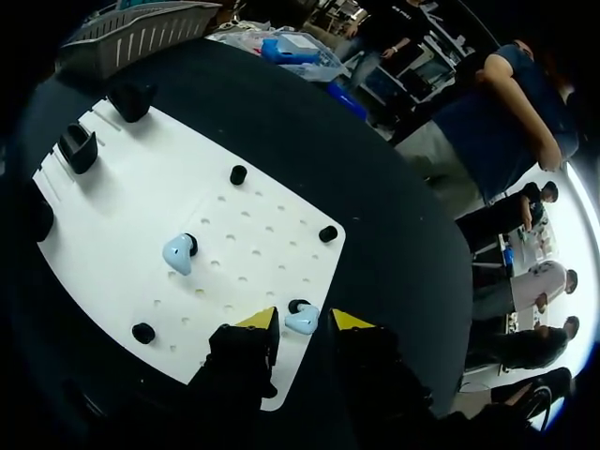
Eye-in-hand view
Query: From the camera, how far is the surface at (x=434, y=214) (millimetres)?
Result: Roughly 312 millimeters from the viewpoint.
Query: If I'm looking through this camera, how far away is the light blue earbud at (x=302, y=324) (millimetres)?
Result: I'd say 93 millimeters.
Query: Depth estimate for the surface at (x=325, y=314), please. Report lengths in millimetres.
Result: The surface at (x=325, y=314) sits about 146 millimeters away.
